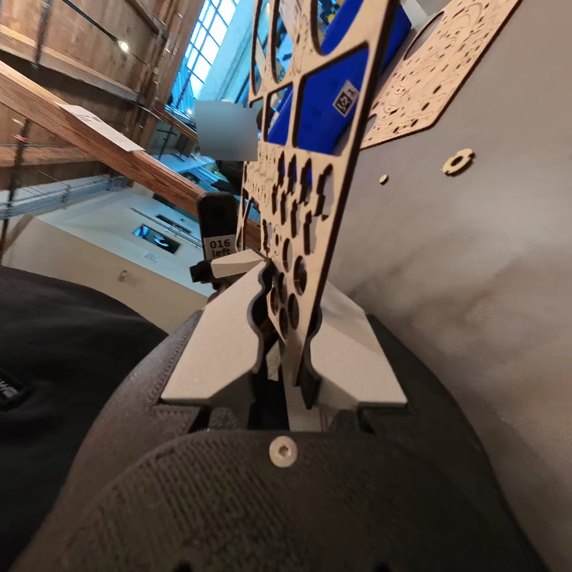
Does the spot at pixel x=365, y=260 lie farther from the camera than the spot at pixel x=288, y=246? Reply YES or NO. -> YES
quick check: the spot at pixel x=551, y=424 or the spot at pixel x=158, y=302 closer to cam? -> the spot at pixel x=551, y=424
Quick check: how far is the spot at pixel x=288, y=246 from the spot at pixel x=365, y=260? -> 8.7 cm
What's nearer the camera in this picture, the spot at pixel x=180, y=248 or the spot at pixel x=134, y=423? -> the spot at pixel x=134, y=423
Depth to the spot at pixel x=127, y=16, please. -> 385.1 cm
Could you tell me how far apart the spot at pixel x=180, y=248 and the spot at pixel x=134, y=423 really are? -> 540.6 cm
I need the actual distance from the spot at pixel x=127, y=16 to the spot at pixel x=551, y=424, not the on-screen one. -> 634.3 cm
